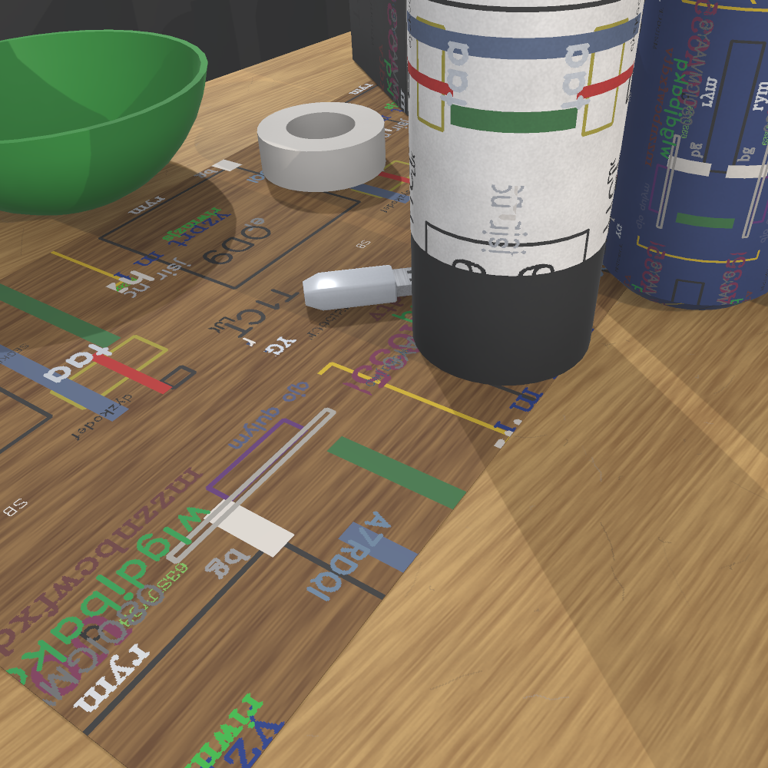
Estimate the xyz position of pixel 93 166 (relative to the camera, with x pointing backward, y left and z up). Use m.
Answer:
(-0.311, 0.113, 0.084)

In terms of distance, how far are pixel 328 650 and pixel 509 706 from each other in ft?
0.136

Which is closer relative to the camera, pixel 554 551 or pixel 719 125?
pixel 554 551

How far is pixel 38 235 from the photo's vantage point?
33.8 centimetres

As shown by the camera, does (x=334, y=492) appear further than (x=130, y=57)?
No

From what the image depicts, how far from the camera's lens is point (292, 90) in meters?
0.463

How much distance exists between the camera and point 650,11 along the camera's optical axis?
0.766ft

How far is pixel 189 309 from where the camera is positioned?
29.0 centimetres

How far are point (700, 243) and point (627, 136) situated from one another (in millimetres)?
41

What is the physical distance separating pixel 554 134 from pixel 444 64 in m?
0.032

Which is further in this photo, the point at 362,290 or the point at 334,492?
the point at 362,290

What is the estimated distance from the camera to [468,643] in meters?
0.182

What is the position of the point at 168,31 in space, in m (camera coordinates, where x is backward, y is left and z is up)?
(-0.771, 0.207, 0.338)

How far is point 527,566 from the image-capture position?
0.647 ft

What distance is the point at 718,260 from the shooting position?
0.259m

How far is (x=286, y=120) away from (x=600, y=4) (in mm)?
218

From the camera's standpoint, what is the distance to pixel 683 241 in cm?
25.8
